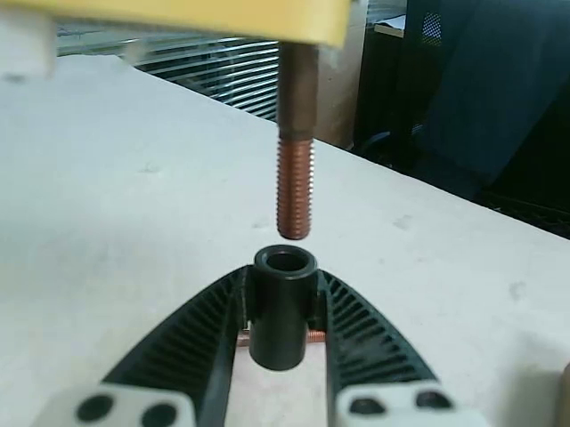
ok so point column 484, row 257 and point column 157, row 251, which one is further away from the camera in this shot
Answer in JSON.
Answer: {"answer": "point column 484, row 257"}
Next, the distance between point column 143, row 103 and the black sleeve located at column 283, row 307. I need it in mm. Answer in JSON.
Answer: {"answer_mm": 532}
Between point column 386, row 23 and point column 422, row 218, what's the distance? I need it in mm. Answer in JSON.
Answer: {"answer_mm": 1603}
